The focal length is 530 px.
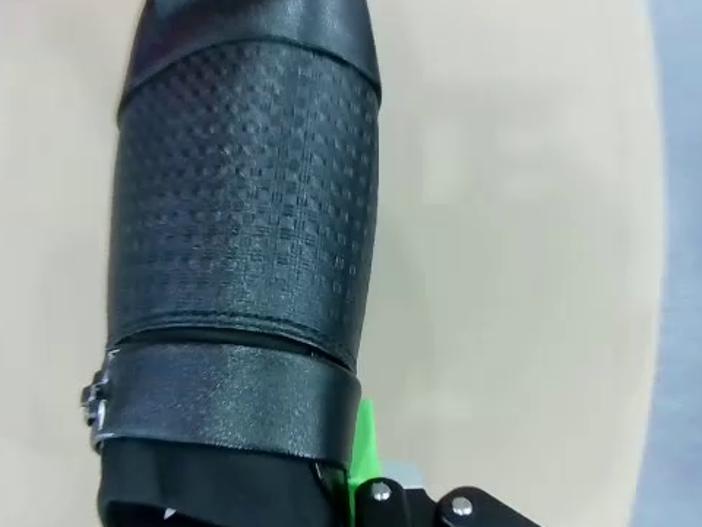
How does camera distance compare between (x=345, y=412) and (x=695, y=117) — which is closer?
(x=345, y=412)

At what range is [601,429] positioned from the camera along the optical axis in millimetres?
328

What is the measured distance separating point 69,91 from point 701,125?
1.319 metres

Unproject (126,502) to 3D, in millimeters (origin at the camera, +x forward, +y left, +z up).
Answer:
(91, 44, -47)

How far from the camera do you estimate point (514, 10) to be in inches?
11.18

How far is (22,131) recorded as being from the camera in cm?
28.4

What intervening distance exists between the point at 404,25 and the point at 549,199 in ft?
0.436

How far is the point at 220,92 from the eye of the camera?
0.108m

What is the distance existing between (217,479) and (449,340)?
0.238 metres

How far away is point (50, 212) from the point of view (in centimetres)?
29.3

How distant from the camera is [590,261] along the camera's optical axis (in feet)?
1.017

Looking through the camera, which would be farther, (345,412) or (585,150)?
(585,150)

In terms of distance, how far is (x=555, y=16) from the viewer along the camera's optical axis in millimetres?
285

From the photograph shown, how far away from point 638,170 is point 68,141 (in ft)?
1.169

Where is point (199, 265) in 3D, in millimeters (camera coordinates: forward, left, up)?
(103, 30, 0)

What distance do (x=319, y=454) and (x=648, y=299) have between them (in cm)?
29.8

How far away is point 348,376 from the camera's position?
112 millimetres

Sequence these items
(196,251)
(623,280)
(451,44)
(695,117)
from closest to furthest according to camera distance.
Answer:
(196,251), (451,44), (623,280), (695,117)

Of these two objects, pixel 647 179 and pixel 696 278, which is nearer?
pixel 647 179

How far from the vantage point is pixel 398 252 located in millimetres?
305

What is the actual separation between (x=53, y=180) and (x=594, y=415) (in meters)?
0.384

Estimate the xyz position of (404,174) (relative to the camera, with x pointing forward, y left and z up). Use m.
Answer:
(0.298, -0.030, 0.050)

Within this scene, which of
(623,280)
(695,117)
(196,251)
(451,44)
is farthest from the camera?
(695,117)
